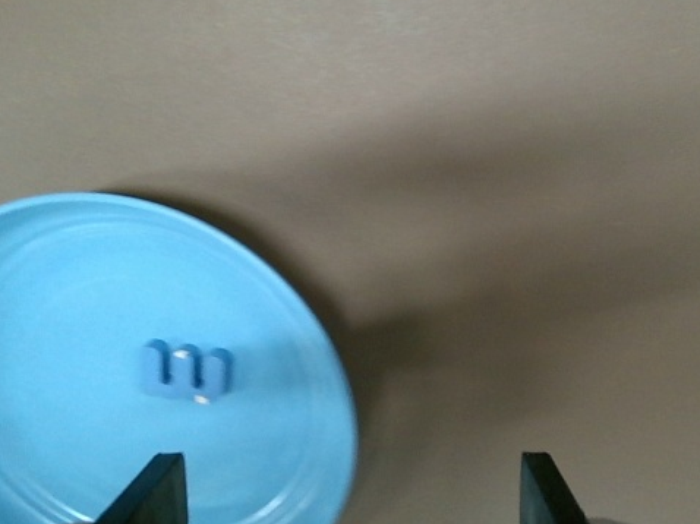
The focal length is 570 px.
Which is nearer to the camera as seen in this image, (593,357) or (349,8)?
(349,8)

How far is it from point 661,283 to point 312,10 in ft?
0.58

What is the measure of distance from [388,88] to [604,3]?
0.09 meters

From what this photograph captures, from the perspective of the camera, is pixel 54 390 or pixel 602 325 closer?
pixel 602 325

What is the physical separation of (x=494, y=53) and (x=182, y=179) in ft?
0.44

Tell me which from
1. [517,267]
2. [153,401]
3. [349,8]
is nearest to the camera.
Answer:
[349,8]

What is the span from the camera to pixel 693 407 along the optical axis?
0.789 ft

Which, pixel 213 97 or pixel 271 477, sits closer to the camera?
pixel 213 97

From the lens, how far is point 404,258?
0.771ft

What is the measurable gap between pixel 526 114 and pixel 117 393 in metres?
0.21

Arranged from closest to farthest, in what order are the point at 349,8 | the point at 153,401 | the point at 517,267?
the point at 349,8
the point at 517,267
the point at 153,401

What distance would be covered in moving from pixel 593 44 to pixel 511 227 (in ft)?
0.25

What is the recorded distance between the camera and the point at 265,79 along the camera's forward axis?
0.724 feet

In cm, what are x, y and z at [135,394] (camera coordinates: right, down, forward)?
(-9.6, 5.9, 26.2)

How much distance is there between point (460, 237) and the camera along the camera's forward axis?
0.23 metres

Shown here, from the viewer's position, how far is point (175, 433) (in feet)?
0.87

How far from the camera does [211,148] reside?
0.757 feet

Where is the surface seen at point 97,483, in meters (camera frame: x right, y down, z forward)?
(-0.119, 0.105, 0.278)

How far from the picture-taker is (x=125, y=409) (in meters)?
0.27

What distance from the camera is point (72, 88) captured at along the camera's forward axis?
230mm

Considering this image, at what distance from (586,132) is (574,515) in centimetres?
14.9

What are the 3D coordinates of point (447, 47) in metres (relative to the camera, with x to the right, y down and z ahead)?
(0.037, -0.081, 0.210)

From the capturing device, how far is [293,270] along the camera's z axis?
24.2 cm
